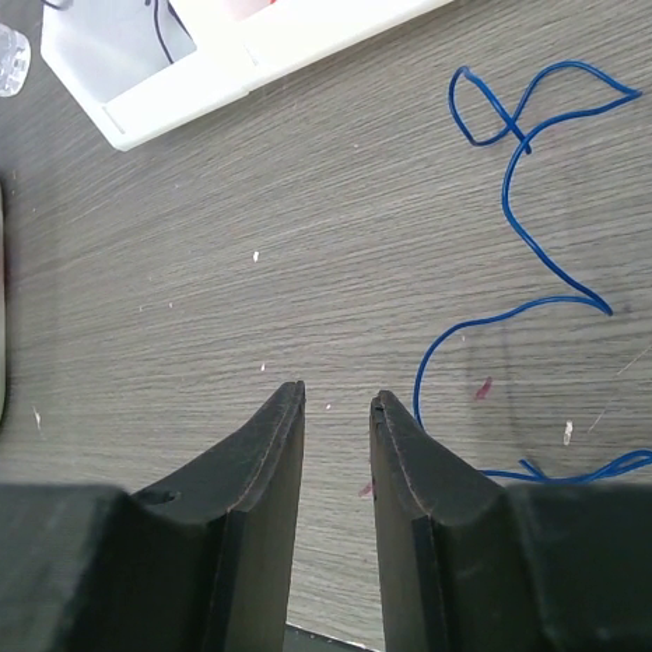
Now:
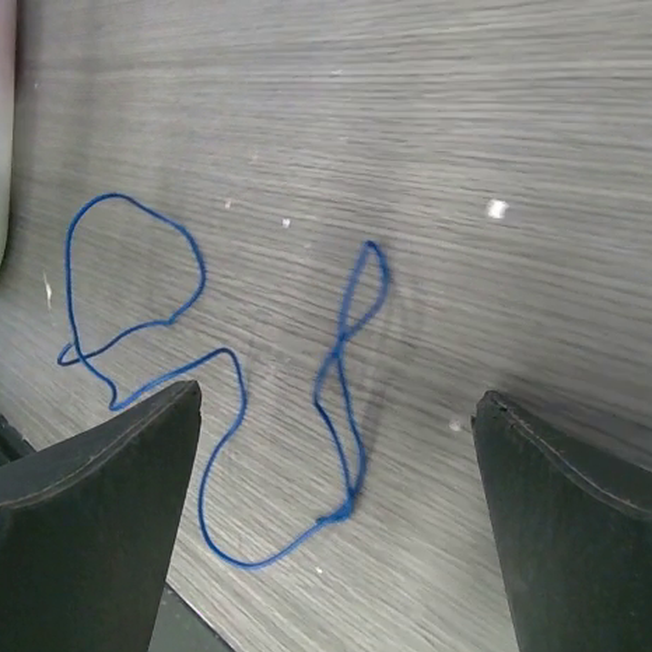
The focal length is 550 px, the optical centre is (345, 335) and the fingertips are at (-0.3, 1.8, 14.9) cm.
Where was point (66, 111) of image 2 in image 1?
[41, 296]
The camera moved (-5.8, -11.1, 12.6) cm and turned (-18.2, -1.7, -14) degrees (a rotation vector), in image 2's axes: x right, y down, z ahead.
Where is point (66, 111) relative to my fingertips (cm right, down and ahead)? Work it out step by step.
Same point in image 1: (41, 296)
Lens distortion: small
Without the rotation = (41, 296) rotated by (18.2, 1.7, 14) degrees = (75, 34)
Disparity in y = 34 − 111 = -77 px
Pixels from centre = 34 − 335 = -301 px
Depth = (focal length × move down − pixels from centre × move ahead) / disparity = (550 × (-11.1) − (-301) × 12.6) / (-77) = (-6105 − (-3792.6)) / (-77) = -2312.4 / (-77) = 30.0 cm
Right of the camera ≈ -15.4 cm
Down from the camera ≈ -12.4 cm
From the fingertips = (right, down, depth) − fingertips = (-15.4, -12.4, 30.0) − (-0.3, 1.8, 14.9) = (-15.1, -14.2, 15.1) cm
Between the fingers? no
